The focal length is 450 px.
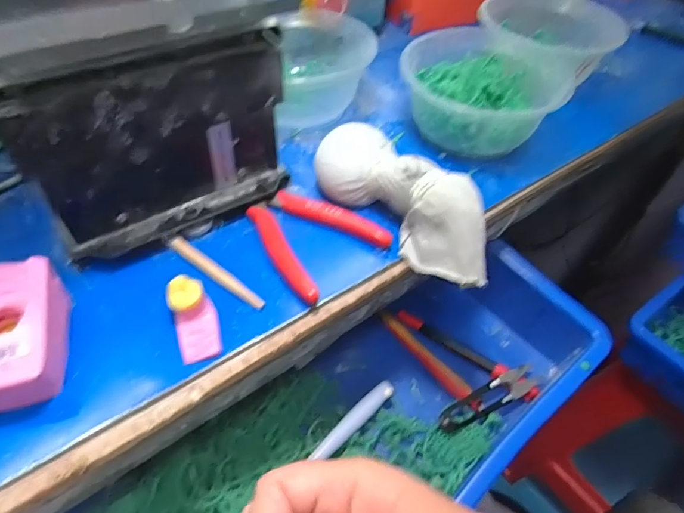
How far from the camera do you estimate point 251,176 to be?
0.332 m

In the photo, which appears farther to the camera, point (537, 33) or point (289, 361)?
point (537, 33)

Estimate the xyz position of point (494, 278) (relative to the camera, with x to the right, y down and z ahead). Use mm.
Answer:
(143, 20, 423)

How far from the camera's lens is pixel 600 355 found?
1.164 ft

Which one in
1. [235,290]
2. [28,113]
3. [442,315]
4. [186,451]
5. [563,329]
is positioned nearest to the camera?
[28,113]

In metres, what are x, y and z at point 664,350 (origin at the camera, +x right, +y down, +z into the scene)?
(0.364, 0.106, 0.508)

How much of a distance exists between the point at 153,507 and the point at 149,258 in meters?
0.173

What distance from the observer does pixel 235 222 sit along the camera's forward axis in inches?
12.79

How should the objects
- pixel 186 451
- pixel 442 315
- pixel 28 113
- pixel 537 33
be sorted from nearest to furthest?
1. pixel 28 113
2. pixel 186 451
3. pixel 442 315
4. pixel 537 33

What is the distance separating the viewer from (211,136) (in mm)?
290

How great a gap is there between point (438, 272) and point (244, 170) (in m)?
0.155

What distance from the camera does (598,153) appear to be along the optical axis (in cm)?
39.8

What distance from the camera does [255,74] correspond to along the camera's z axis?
0.894ft

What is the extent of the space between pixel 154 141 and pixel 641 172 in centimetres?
82.3

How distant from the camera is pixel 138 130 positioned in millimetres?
254

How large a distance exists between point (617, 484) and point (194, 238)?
3.692 ft

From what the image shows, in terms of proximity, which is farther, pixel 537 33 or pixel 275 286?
pixel 537 33

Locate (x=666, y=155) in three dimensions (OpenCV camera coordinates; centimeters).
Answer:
(53.1, -16.4, 73.6)

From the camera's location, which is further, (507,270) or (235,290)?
(507,270)

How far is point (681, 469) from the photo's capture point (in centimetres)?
87.5

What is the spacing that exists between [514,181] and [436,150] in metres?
0.070

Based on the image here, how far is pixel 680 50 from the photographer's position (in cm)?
52.9

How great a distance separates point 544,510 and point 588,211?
1.964 feet
